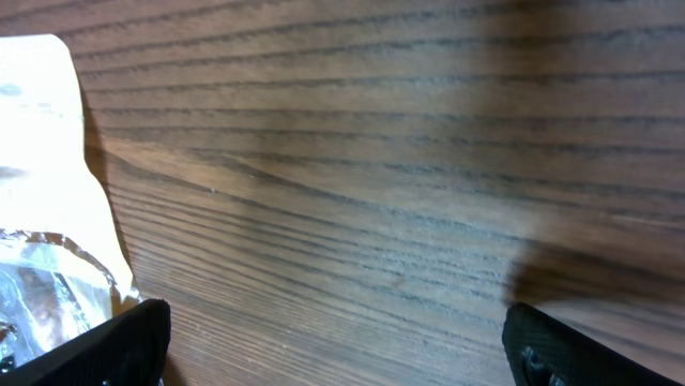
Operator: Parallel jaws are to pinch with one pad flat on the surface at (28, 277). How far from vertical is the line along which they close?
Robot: ~11°
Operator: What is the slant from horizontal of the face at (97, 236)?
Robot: ~38°
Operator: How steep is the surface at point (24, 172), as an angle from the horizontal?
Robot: ~27°
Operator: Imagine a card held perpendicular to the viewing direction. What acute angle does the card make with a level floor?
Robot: ~33°
